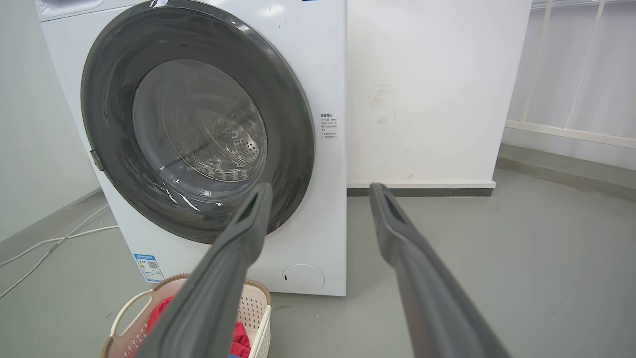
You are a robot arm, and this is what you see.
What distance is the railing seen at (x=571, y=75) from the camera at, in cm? 115.6 cm
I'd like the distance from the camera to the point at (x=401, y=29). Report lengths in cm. 89.4 cm
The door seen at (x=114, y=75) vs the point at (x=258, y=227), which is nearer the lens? The point at (x=258, y=227)
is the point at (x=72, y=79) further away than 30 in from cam No
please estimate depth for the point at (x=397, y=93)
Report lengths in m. 0.992 m
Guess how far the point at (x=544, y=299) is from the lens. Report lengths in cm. 64.4 cm
